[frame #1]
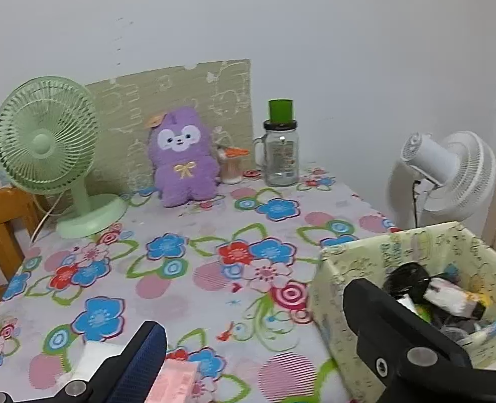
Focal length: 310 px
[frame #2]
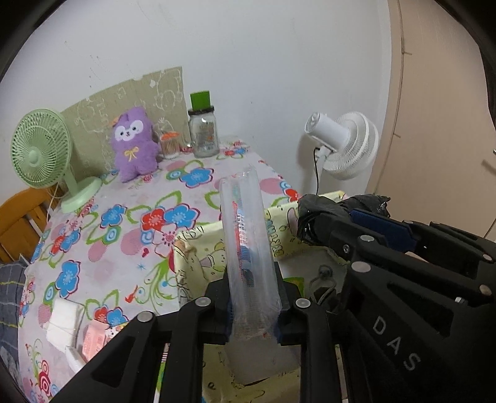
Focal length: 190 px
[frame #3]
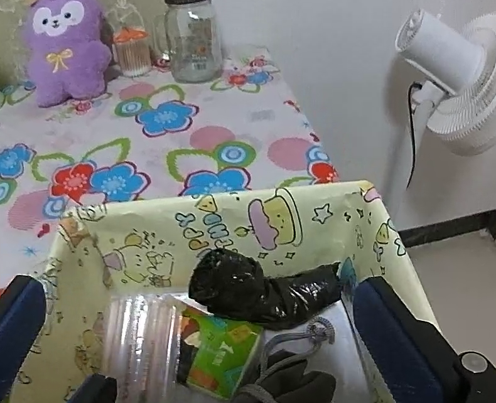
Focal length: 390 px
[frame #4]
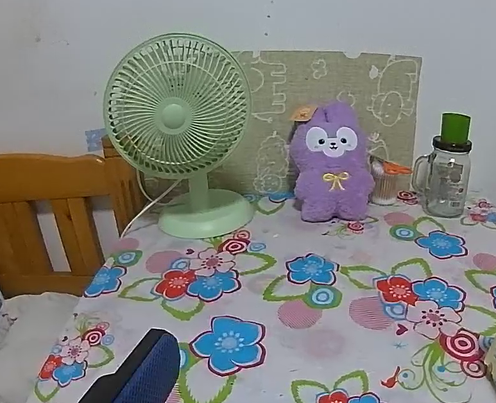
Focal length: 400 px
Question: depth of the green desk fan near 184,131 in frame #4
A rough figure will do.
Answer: 54cm or so.

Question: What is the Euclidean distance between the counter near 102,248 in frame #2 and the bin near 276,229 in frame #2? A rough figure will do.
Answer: They're about 32cm apart.

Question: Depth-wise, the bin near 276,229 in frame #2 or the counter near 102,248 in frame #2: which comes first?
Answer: The bin is nearer.

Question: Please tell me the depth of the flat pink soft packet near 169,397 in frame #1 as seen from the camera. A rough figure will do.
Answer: 24cm from the camera.

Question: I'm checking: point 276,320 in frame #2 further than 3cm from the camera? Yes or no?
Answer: Yes.

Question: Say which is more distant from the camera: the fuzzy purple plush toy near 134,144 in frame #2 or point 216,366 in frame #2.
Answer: The fuzzy purple plush toy near 134,144 in frame #2 is the farther one.

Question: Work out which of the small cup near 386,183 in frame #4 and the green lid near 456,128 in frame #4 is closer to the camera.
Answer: That's the green lid.

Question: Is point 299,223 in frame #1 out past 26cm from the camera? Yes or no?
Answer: Yes.

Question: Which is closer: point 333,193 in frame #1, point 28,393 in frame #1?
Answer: Point 28,393 in frame #1 is the nearer one.

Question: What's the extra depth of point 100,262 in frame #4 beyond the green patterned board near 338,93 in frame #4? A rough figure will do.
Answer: Close to 14cm.

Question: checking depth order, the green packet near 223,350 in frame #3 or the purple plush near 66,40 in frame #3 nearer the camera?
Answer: The green packet is in front.

